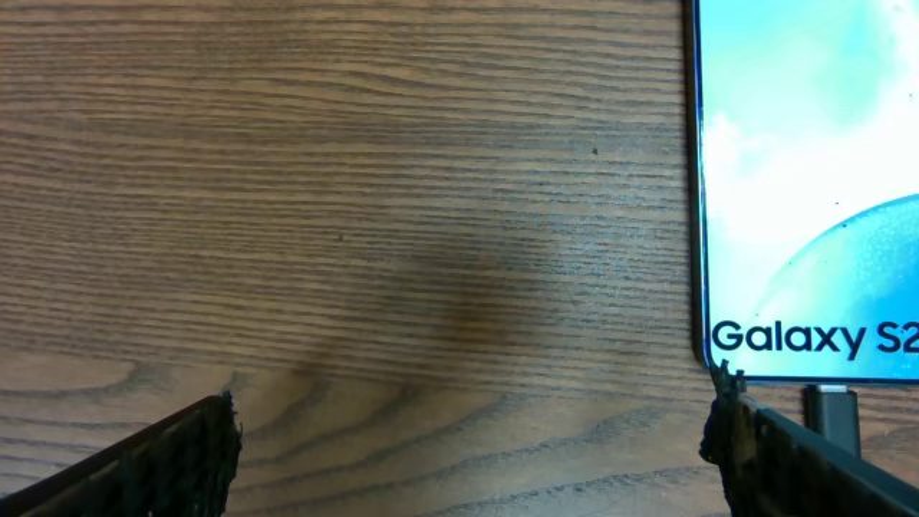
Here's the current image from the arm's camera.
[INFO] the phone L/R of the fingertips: right
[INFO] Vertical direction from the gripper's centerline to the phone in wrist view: up
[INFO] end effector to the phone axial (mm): 84
